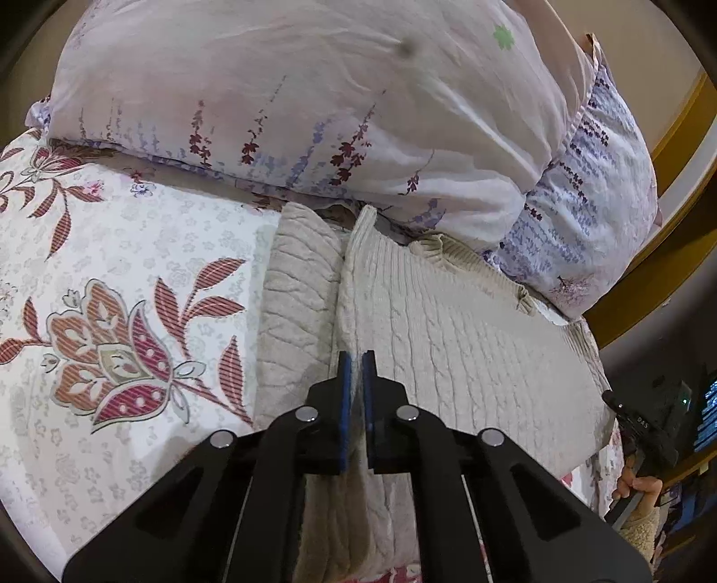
Camera-to-spot seen at (300, 296) range? A rough figure will do.
Answer:
It's about 14 cm away.
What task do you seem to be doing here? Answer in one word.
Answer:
Folding
Tell me the distance from the camera to pixel (351, 182). A rough figure will do.
Answer:
That's 18 cm.
Tell me the distance from the camera to pixel (215, 315). A rough figure will do.
Answer:
Somewhere near 13 cm.
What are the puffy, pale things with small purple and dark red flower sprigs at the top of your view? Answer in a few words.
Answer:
Floral pillows
Between the floral bedspread seen at (135, 251) and pixel (264, 248), which is further from where the shot was taken?
Answer:
Farther: pixel (264, 248)
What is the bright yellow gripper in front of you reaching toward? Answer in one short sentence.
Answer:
The gripper is mostly black, not bright yellow, and it is reaching toward a beige knit garment.
